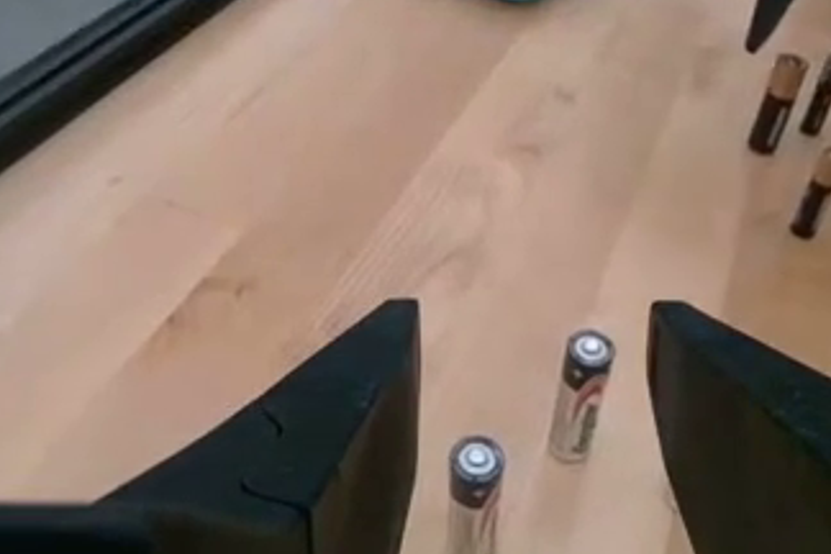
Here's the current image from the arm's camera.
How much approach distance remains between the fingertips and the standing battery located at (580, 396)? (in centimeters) 11.6 cm
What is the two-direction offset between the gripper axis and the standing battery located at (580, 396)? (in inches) Right by 0.8 in; down by 3.4 in
